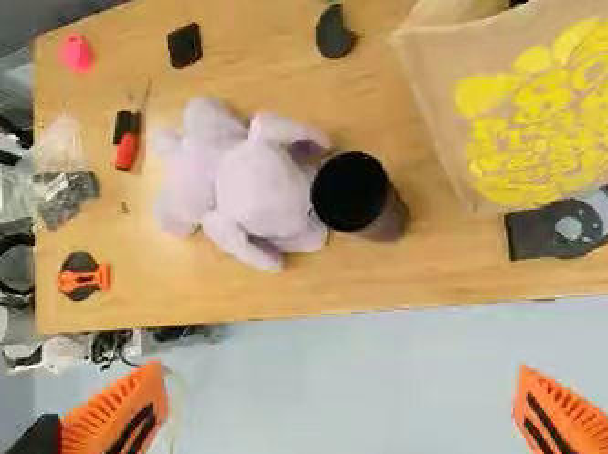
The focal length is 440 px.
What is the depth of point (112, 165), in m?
0.812
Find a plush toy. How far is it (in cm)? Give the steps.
Position in the image: (238, 181)
Opposite edges: (224, 248), (254, 118)
Apparent size = sqrt((254 - 224)^2 + (248 - 118)^2) = 133 px
Actual size ≈ 16.6 cm
Depth = focal length * actual size / apparent size = 440 * 16.6 / 133 = 54.9 cm
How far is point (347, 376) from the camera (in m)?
1.375
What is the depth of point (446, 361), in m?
1.288
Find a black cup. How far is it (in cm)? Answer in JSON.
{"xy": [355, 197], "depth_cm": 56.6}
